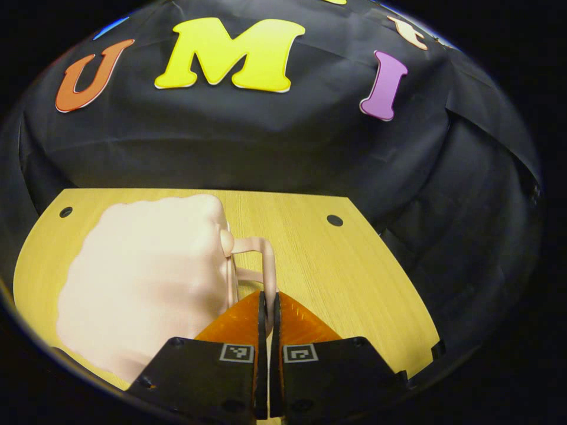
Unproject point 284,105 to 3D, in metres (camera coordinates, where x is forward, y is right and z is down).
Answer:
(0.415, 0.007, -0.315)

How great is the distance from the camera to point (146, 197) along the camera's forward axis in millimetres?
437

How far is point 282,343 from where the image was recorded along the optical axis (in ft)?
0.23

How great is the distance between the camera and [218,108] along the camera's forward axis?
376 mm

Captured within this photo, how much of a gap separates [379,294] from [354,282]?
0.08m

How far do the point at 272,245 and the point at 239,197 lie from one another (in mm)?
210

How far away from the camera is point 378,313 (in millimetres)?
318

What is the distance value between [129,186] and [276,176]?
476mm

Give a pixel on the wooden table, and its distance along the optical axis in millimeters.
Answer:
(344, 277), 387 millimeters

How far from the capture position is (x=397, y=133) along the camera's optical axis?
1.748 feet

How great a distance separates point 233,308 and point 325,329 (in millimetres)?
63

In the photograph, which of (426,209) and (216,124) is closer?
(216,124)

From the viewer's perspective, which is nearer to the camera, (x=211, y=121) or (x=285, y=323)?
(x=285, y=323)

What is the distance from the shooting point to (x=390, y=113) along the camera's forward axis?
0.47 meters

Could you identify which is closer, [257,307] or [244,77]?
[257,307]

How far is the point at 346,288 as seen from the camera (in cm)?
36.2

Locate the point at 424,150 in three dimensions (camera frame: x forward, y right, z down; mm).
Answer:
(569, 585, -291)

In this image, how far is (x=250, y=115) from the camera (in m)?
0.41
